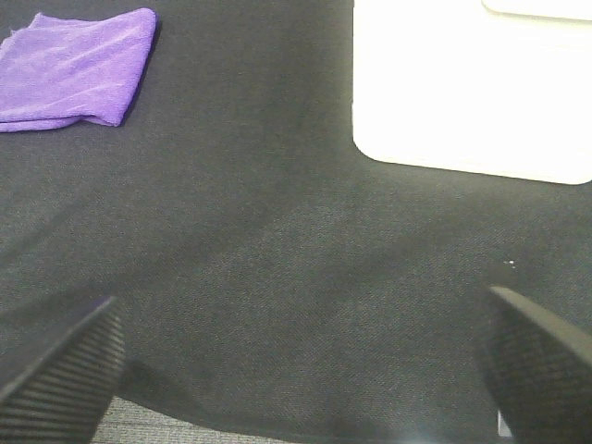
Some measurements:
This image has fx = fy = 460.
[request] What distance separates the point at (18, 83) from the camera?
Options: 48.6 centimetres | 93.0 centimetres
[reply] 48.6 centimetres
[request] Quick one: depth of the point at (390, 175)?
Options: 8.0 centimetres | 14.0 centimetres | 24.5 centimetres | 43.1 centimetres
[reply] 43.1 centimetres
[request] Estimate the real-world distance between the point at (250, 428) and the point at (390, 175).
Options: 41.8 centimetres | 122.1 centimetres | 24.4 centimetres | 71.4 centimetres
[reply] 24.4 centimetres
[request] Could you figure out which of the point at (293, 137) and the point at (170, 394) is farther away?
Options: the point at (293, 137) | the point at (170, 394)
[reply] the point at (293, 137)
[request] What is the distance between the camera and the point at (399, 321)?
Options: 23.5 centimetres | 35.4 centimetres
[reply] 35.4 centimetres
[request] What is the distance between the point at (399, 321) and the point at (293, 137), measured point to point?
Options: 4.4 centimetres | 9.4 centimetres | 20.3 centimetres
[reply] 20.3 centimetres
